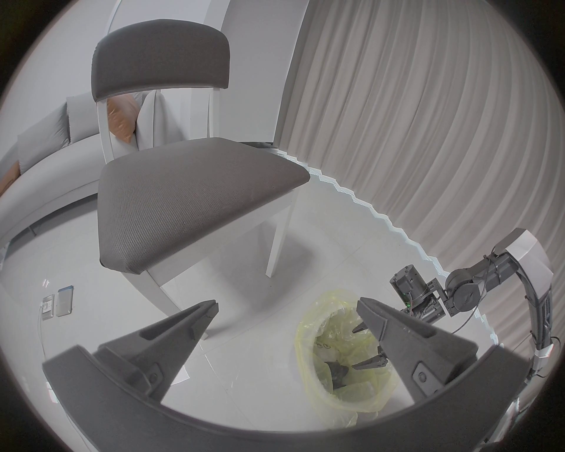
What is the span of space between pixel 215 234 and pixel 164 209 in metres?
0.080

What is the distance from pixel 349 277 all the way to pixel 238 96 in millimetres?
1944

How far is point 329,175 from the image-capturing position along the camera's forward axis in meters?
1.516

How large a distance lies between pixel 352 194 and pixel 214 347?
5.013 ft

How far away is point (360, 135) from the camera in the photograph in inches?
44.05

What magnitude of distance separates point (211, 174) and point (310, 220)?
2.571ft

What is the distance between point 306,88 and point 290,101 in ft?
0.925

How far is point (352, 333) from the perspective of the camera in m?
0.332

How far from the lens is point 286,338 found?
0.438 m

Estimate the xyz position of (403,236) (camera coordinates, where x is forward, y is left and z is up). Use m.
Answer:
(1.074, -1.023, -0.079)

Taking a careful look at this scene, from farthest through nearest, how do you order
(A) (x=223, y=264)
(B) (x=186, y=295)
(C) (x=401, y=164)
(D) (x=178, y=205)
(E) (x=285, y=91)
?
(E) (x=285, y=91) > (C) (x=401, y=164) > (A) (x=223, y=264) > (B) (x=186, y=295) > (D) (x=178, y=205)

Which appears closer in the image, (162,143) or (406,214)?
(162,143)

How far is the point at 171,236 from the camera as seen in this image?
0.134 m

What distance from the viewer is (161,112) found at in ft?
1.814

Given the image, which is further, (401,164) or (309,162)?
(309,162)

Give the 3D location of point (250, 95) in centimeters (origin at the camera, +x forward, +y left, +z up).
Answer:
(136.3, 35.4, 148.2)

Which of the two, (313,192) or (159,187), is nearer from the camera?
(159,187)

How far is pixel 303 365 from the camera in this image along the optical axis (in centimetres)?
21.7

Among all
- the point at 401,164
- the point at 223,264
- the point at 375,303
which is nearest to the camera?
the point at 375,303

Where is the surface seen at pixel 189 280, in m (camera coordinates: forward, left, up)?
(0.509, 0.352, -0.206)

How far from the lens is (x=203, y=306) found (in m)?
0.084

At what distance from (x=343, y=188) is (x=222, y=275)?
4.391 ft

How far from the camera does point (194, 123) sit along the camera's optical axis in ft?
2.517
